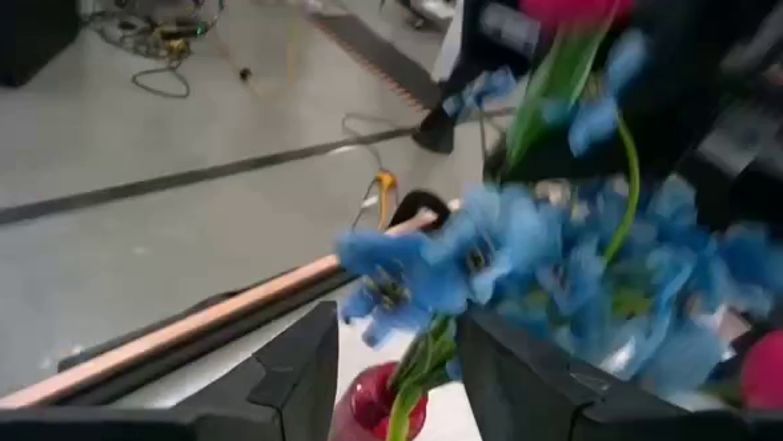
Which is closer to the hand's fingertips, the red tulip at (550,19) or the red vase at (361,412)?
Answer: red tulip
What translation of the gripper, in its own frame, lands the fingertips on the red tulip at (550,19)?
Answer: 6.5 cm right; 8.1 cm up; 9.3 cm forward
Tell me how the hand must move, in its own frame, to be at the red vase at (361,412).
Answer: 1.0 cm left; 12.9 cm down; 11.3 cm forward
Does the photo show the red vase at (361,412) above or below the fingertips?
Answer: below
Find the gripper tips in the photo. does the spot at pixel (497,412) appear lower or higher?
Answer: lower
